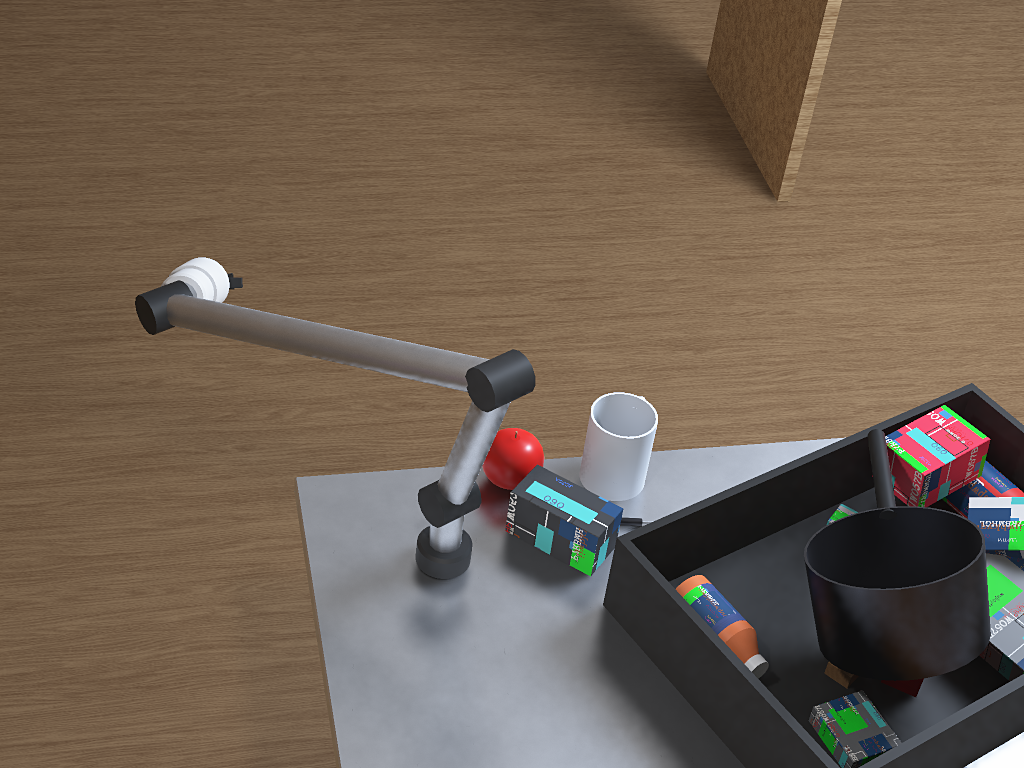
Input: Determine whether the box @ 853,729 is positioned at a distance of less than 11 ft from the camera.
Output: yes
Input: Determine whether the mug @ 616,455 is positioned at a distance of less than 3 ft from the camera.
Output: no
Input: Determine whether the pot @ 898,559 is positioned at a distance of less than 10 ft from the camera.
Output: yes
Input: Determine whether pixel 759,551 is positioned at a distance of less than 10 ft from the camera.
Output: yes
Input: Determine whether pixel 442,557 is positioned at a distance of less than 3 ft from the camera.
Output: no
